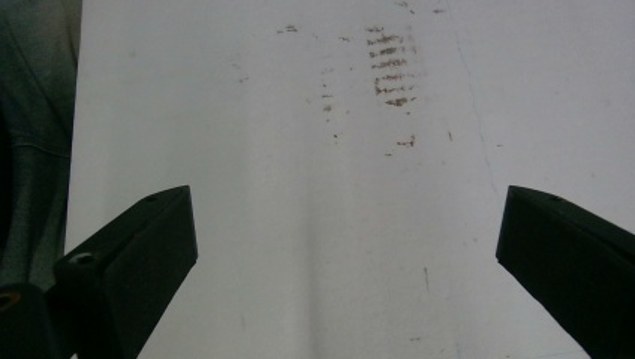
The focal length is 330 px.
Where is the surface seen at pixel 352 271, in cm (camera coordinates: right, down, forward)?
(2.4, 6.3, 22.0)

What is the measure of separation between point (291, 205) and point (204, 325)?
9.5cm

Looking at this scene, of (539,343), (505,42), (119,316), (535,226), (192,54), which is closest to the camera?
(119,316)

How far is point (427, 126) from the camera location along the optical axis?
0.818ft

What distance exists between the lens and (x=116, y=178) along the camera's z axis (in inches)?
8.88

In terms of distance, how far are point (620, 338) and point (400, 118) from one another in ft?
0.66

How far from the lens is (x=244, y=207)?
0.23 metres

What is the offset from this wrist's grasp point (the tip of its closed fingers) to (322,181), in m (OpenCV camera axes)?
(-0.005, -0.005, 0.122)

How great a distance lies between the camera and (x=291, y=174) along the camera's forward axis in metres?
0.23

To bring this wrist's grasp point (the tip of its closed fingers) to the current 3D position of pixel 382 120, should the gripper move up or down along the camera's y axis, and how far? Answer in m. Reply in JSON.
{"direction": "up", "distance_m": 0.051}

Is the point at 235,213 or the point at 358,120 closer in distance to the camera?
the point at 235,213

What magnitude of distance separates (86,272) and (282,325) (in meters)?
0.17

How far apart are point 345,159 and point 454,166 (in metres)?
0.08

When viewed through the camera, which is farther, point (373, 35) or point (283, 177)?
point (373, 35)

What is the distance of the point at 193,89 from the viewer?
24.5 centimetres

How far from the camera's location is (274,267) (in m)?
0.22

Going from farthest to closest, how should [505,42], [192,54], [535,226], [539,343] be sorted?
[505,42]
[192,54]
[539,343]
[535,226]

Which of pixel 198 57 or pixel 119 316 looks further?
pixel 198 57

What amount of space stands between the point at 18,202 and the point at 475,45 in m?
0.44

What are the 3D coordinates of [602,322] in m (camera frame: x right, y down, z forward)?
(0.058, 0.029, 0.066)

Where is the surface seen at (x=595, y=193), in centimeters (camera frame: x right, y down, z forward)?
(21.1, 1.1, 24.5)

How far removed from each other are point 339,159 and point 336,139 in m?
0.01

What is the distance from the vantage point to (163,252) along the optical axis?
0.254ft

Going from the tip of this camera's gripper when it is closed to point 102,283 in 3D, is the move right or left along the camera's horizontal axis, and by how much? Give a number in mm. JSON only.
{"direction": "left", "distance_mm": 47}

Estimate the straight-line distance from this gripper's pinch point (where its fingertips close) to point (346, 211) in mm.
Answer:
119

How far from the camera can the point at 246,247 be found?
220mm

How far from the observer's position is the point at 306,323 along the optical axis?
0.21 m
